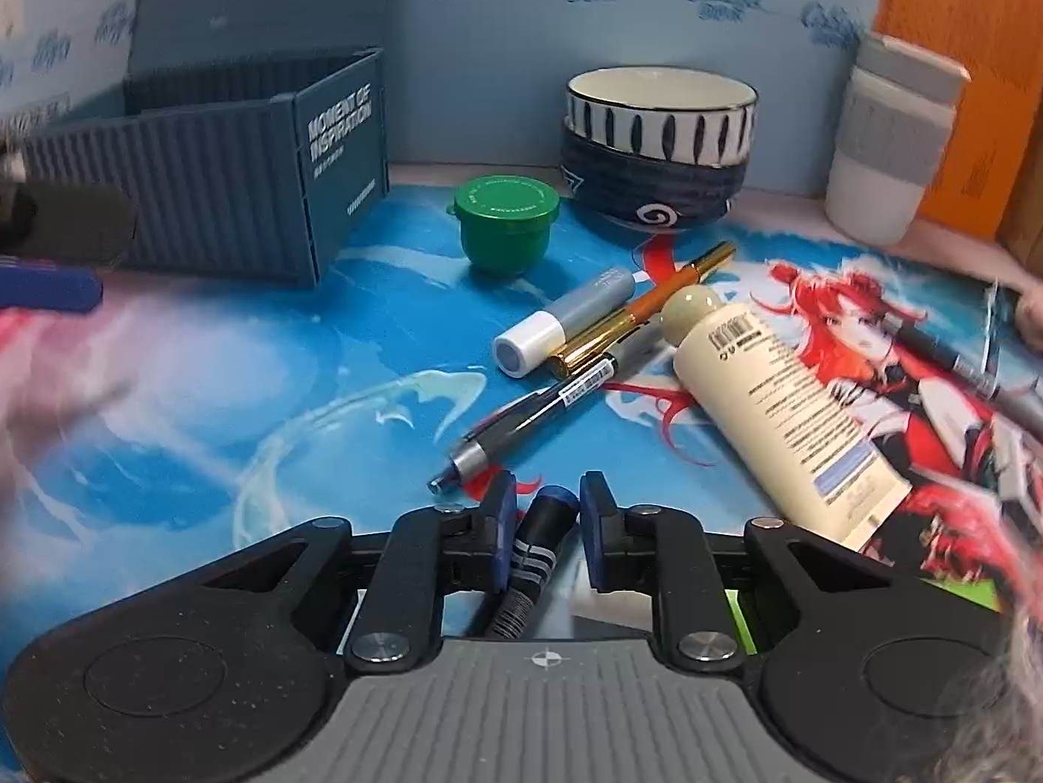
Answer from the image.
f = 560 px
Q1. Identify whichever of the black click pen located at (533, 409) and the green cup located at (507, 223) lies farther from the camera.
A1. the green cup

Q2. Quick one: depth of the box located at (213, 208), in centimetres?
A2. approximately 22.2 centimetres

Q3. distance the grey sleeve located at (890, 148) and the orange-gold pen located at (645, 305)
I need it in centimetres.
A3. approximately 21.8 centimetres

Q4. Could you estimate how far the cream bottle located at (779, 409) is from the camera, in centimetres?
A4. approximately 17.2 centimetres

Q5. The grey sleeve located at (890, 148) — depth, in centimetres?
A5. approximately 29.1 centimetres

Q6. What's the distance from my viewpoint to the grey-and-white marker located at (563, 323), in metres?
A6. approximately 0.215 metres

